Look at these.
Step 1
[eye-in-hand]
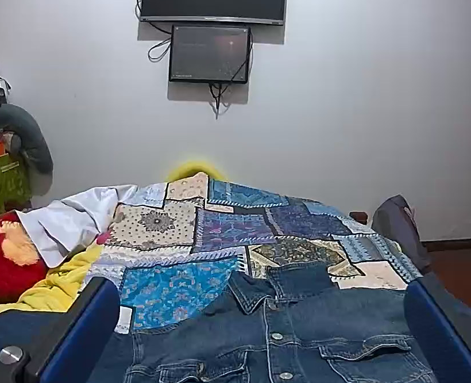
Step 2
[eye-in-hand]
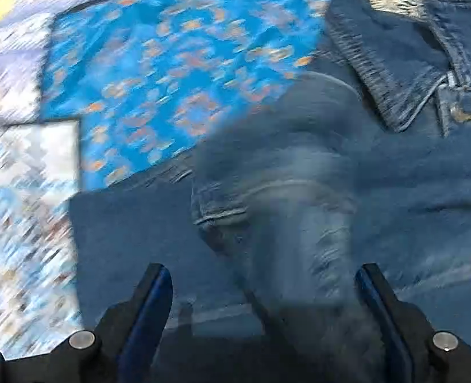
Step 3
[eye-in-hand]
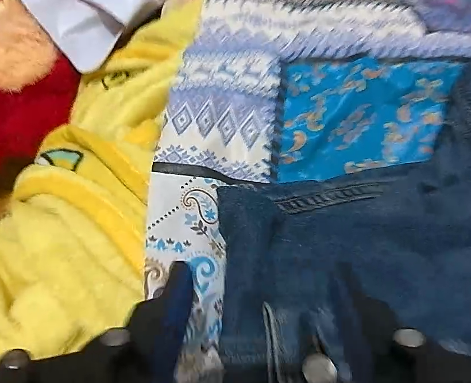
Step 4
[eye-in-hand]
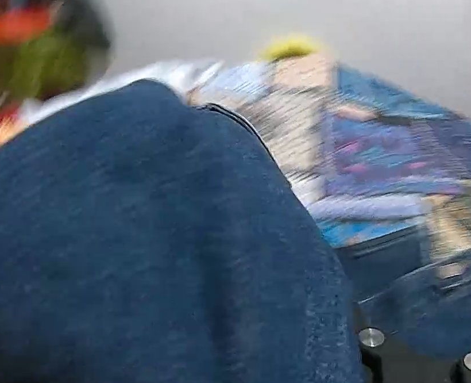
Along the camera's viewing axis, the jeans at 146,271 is 2.9in out.
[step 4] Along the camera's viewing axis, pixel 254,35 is 55.2in out.
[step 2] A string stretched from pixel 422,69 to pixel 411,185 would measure 3.1in.
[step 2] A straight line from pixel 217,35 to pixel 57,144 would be 5.8in long.
